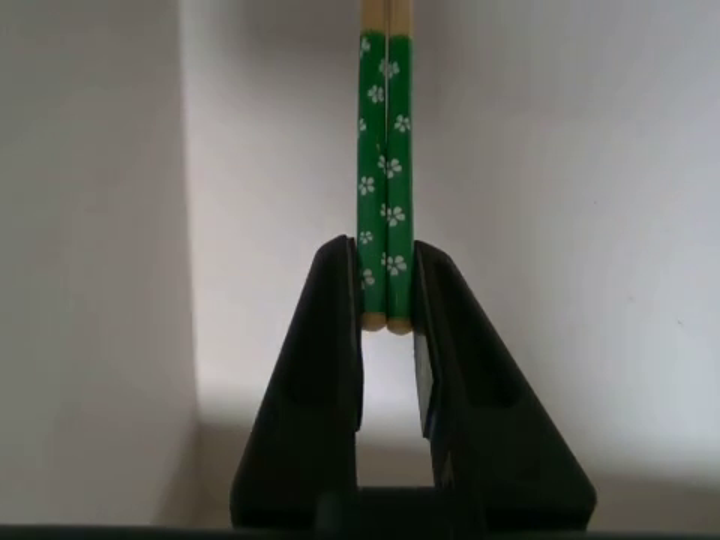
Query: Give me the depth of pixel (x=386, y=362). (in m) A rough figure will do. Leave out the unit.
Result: 0.24
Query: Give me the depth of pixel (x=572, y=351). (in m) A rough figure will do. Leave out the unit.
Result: 0.23
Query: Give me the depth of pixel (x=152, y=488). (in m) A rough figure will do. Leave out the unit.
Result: 0.22
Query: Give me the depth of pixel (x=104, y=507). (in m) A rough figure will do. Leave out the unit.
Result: 0.18
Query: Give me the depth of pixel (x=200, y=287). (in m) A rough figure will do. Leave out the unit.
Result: 0.24
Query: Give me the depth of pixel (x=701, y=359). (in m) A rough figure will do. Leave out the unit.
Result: 0.22
